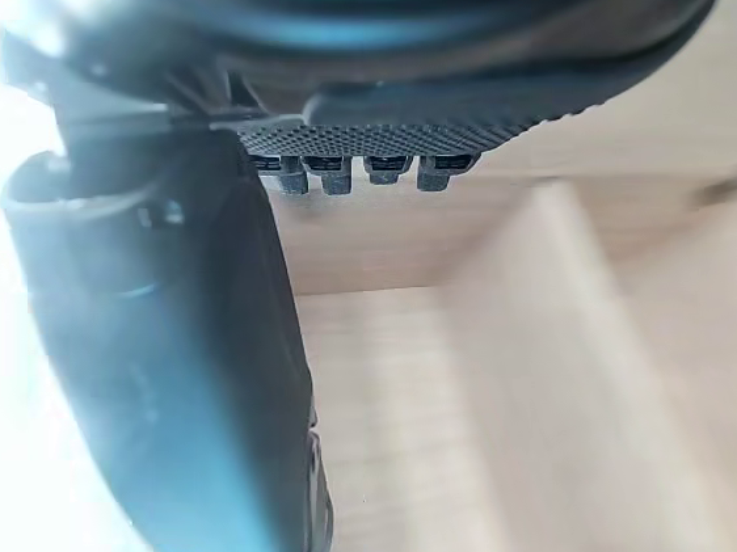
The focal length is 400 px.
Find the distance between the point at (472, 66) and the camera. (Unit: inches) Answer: It's about 2.0 in away.
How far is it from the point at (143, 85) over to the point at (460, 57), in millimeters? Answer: They're about 39 mm apart.
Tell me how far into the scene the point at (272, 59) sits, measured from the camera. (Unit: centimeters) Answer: The camera is 4.7 cm from the point at (272, 59).
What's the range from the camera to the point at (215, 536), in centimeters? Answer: 7.1 cm from the camera.
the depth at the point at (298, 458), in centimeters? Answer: Roughly 7.7 cm from the viewpoint.
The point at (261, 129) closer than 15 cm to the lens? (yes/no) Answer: Yes.
